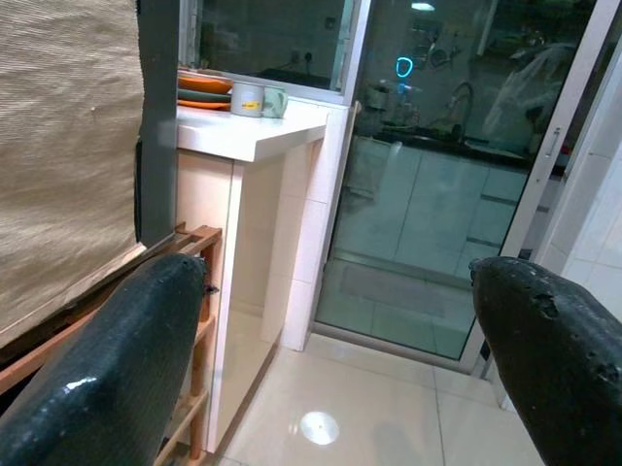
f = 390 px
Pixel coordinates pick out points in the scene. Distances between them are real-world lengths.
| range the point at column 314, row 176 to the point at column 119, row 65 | 753 mm |
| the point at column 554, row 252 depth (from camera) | 1089 mm |
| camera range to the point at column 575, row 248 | 1013 mm |
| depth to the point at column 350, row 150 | 1228 mm |
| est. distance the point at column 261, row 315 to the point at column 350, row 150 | 580 mm |
